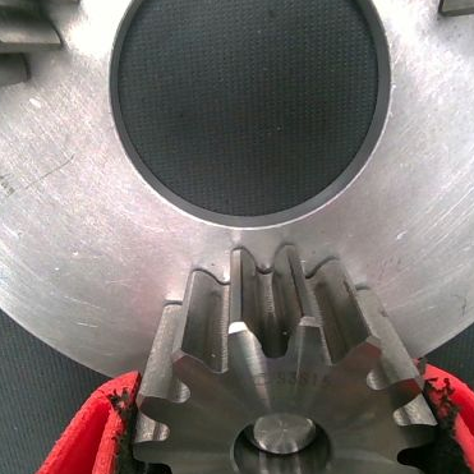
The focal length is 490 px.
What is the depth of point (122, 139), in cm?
9.1
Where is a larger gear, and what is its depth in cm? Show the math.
Position in the image: (281, 441)
Opposite edges: (144, 374), (431, 432)
Apparent span = √((431 - 144)² + (432 - 374)²) = 293 px
Real span ≈ 4.7 cm
Distance from the camera = focal length · real span / apparent span = 490 · 4.7 / 293 = 7.9 cm
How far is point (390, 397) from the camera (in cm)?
7.5
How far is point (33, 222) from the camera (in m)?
0.096
